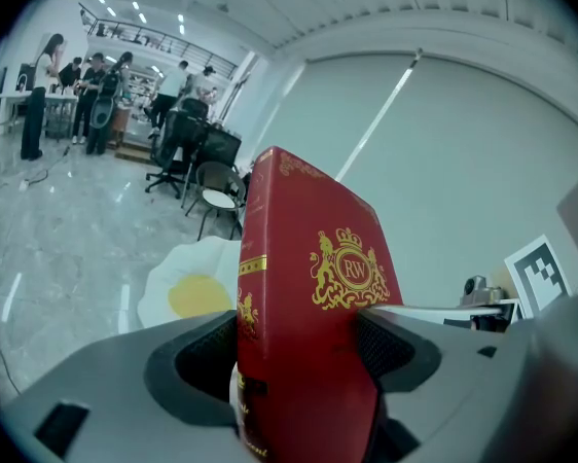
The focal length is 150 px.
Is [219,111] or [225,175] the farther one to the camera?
[219,111]

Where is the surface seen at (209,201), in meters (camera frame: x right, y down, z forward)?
(-0.729, -0.279, 1.339)

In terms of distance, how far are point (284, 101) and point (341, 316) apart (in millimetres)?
2681

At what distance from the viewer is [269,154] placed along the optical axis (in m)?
0.107

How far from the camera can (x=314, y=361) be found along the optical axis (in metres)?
0.061

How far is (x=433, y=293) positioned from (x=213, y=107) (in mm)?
5810

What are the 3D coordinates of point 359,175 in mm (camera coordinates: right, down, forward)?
(504, -410, 1026)

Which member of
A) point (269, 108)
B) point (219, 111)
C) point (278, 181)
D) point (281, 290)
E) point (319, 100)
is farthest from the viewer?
point (219, 111)

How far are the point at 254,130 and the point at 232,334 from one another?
104.85 inches

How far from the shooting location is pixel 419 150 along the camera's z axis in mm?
723

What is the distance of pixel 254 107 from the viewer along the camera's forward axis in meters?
2.176

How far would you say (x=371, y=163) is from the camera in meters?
0.960

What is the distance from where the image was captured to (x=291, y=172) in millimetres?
106

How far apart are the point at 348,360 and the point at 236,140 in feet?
7.480

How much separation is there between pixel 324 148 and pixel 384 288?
1442mm

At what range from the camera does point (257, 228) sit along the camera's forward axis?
8.3cm

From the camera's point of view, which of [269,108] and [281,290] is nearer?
[281,290]

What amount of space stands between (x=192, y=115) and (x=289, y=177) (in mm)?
1927

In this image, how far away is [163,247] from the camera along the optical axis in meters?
1.131

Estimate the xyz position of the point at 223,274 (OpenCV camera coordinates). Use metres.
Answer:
(-0.432, 0.279, 0.970)

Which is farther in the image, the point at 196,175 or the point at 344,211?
the point at 196,175

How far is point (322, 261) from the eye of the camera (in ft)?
0.296

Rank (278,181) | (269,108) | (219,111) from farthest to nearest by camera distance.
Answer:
(219,111), (269,108), (278,181)
